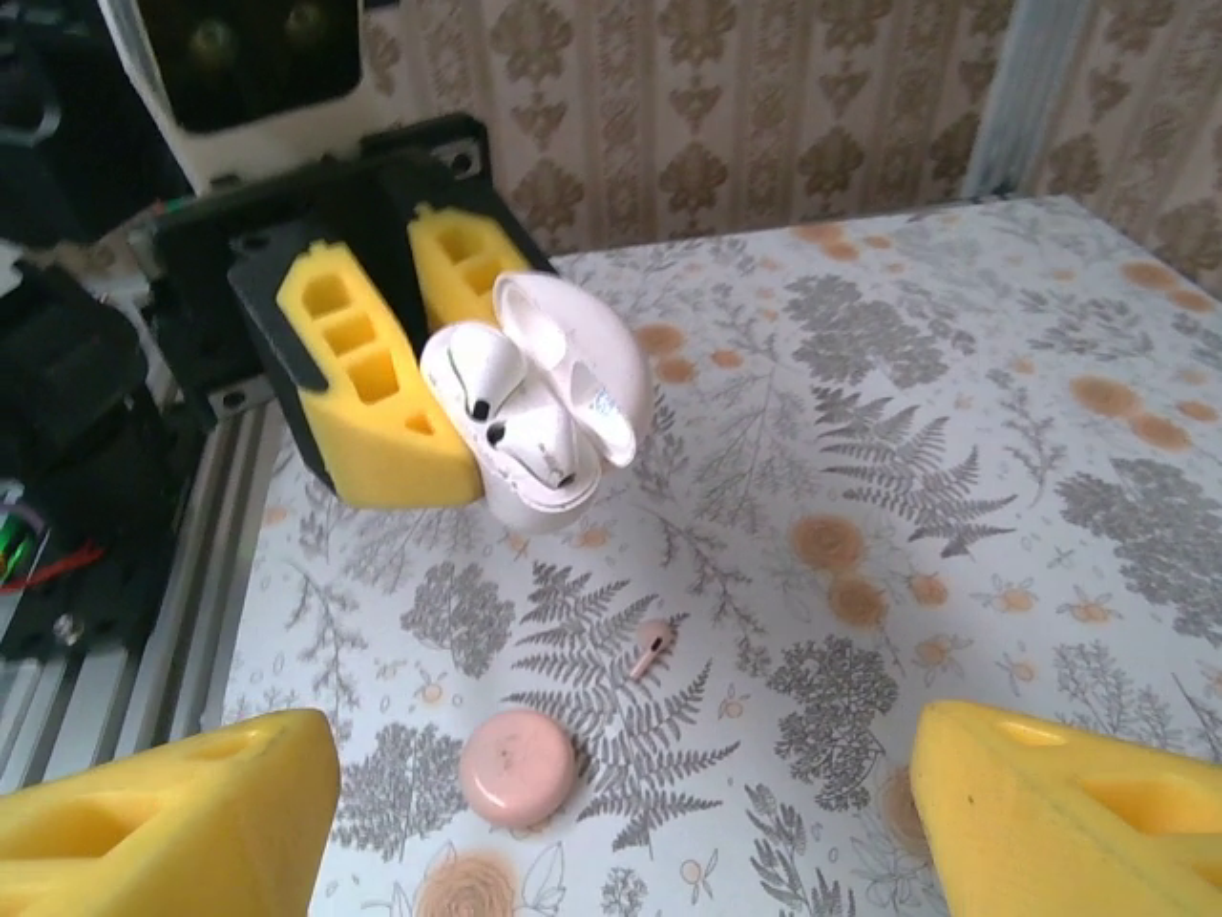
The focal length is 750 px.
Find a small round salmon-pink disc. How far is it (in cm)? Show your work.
Position in the image: (520, 770)
Endpoints: (474, 811), (560, 726)
Apparent size = √((560 − 474)² + (811 − 726)²) = 121 px
True size ≈ 4.8 cm
Depth = focal length × true size ÷ apparent size = 750 × 4.8 ÷ 121 = 29.8 cm
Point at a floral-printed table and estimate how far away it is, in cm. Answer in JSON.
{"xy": [993, 480], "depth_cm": 44.3}
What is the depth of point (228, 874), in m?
0.070
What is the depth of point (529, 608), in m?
0.392
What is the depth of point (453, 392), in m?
0.152
